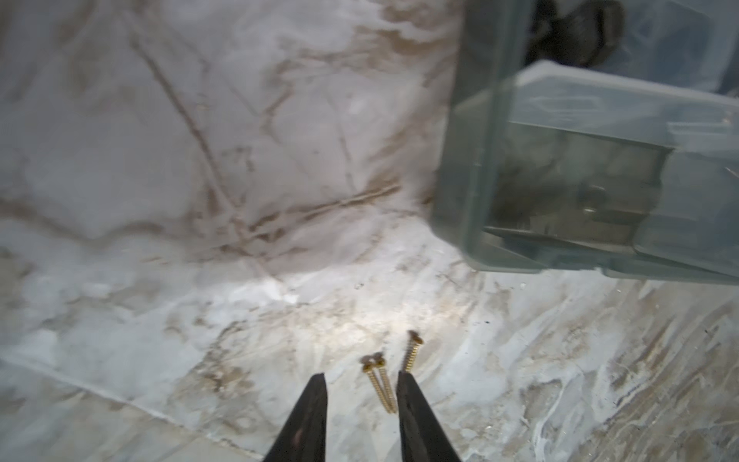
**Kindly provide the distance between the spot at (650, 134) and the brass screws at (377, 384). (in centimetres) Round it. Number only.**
19

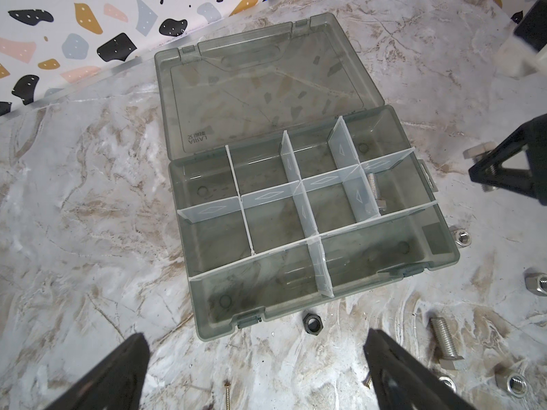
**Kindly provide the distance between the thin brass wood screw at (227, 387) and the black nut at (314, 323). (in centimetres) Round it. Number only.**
12

